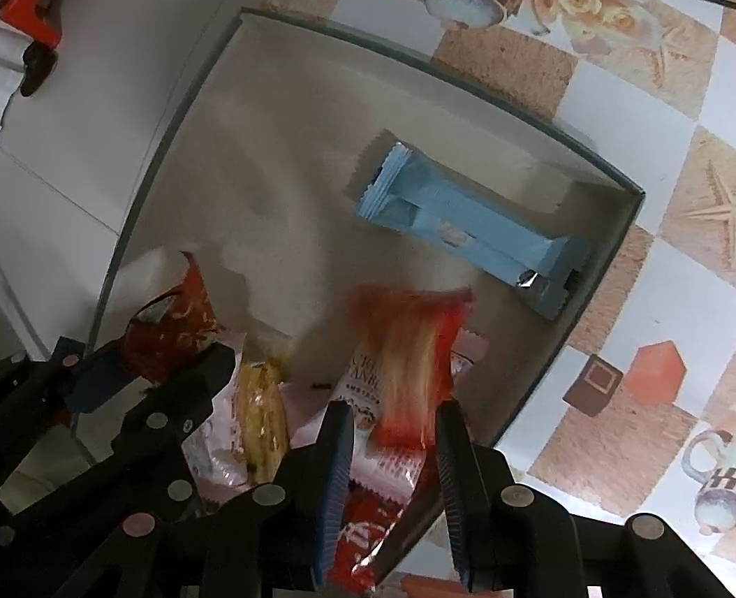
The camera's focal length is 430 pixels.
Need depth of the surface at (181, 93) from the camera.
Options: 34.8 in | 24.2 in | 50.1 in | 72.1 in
34.8 in
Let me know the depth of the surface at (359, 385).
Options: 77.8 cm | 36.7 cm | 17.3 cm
17.3 cm
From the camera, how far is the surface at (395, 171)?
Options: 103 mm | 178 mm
178 mm
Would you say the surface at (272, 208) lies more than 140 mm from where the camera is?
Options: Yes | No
Yes
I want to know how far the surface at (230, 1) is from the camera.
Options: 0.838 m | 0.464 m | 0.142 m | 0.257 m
0.838 m
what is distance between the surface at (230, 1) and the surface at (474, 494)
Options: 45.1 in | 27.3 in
45.1 in
